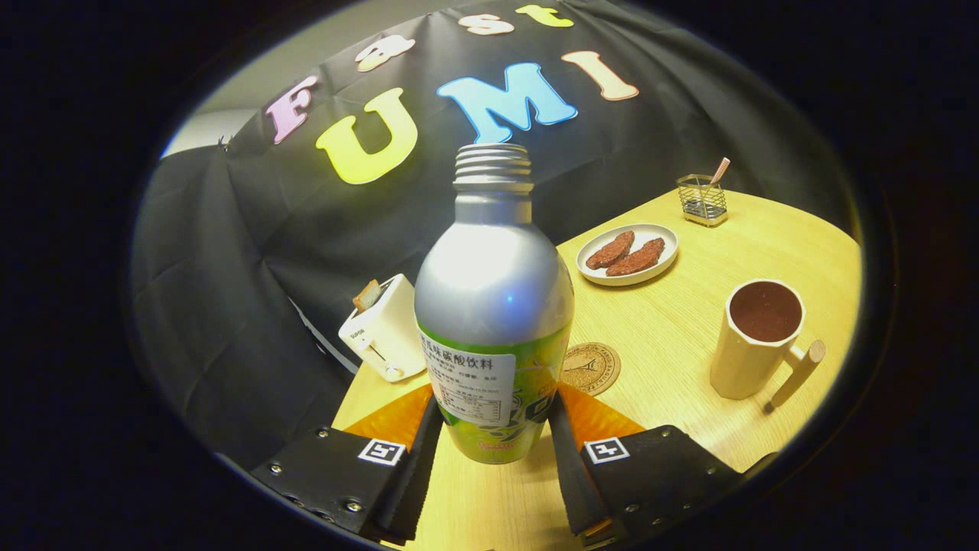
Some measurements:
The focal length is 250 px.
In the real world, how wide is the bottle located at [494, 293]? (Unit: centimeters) 5.7 centimeters
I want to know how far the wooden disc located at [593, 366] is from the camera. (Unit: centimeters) 27.3 centimeters
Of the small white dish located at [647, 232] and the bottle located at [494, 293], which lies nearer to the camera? the bottle
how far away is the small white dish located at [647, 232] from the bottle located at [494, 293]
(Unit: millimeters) 518 millimeters
